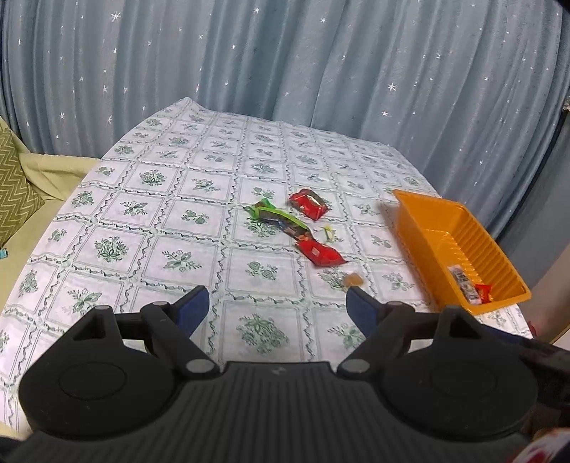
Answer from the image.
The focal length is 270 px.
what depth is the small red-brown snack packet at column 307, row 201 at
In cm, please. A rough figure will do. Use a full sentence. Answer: The small red-brown snack packet at column 307, row 201 has a depth from the camera of 43 cm.
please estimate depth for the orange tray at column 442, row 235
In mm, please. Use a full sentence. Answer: Measured from the camera, the orange tray at column 442, row 235 is 489 mm away.
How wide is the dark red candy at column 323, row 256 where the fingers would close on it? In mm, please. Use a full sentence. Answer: Width-wise, the dark red candy at column 323, row 256 comes in at 28 mm.
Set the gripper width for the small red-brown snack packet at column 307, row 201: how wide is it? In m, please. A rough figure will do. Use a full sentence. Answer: The breadth of the small red-brown snack packet at column 307, row 201 is about 0.04 m.
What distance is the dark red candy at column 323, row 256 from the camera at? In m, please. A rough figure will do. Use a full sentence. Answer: The distance from the camera to the dark red candy at column 323, row 256 is 0.34 m.
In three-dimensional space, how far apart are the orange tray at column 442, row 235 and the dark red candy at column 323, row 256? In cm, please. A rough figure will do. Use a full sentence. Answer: Taking depth into account, the orange tray at column 442, row 235 and the dark red candy at column 323, row 256 are 33 cm apart.
